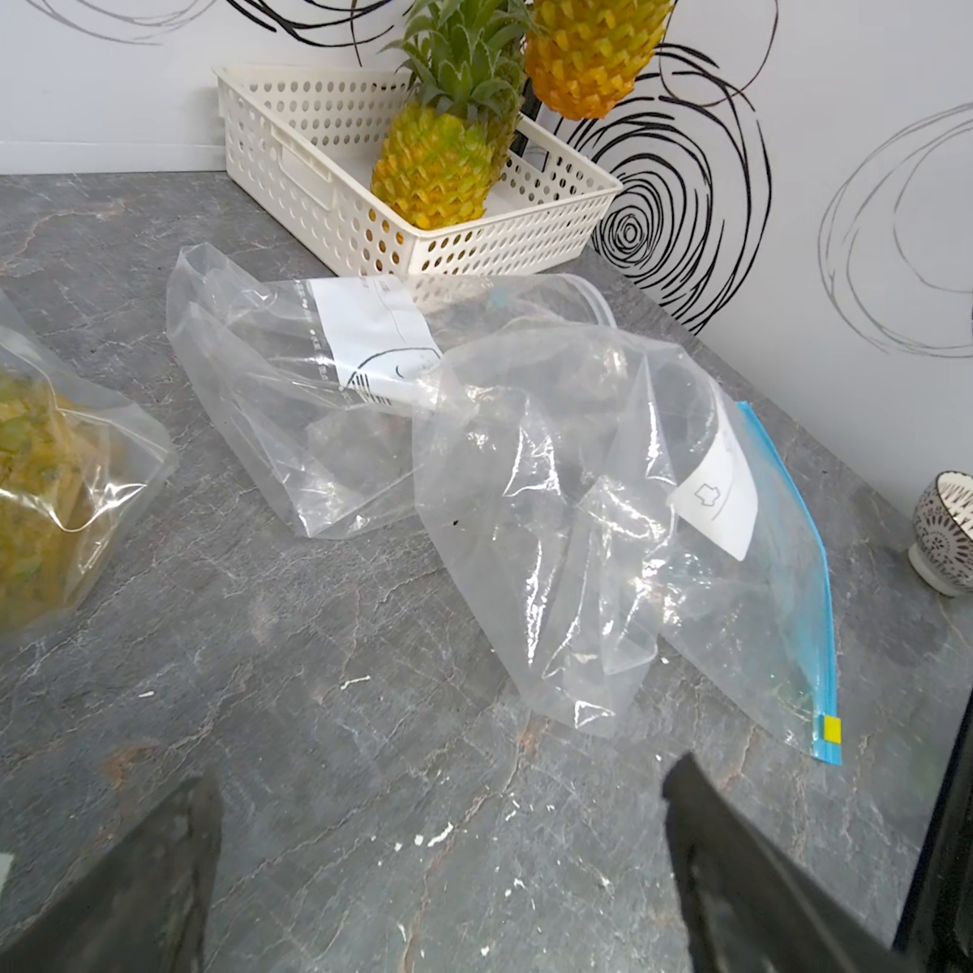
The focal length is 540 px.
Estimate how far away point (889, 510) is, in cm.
51.6
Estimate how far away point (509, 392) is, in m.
0.256
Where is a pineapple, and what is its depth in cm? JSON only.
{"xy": [597, 38], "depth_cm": 37.6}
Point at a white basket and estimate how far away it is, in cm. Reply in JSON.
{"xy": [310, 160], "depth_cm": 41.6}
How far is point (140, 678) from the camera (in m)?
0.239
